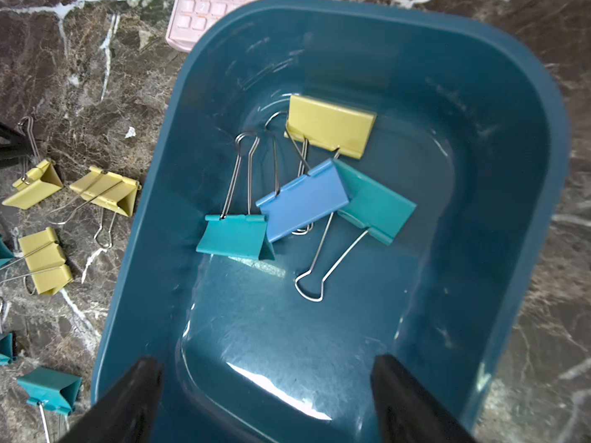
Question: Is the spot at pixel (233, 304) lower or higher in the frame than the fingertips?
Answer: Higher.

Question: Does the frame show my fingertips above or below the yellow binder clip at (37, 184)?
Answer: Below.

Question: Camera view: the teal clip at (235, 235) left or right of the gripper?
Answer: Left.

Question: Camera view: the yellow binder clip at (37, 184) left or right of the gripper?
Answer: Left.

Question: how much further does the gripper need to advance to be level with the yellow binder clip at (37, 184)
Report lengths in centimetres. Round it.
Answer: 16 centimetres.

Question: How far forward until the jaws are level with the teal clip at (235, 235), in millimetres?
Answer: 90 millimetres.

